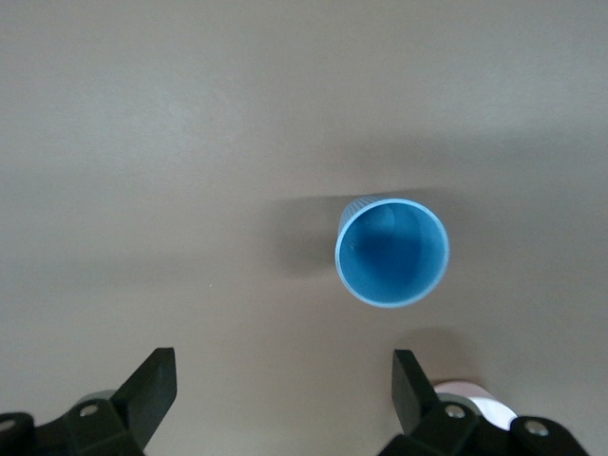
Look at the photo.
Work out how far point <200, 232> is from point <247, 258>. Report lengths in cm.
5.4 cm

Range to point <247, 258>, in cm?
38.3 cm

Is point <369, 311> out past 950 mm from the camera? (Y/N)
N

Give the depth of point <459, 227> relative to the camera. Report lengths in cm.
37.6 cm

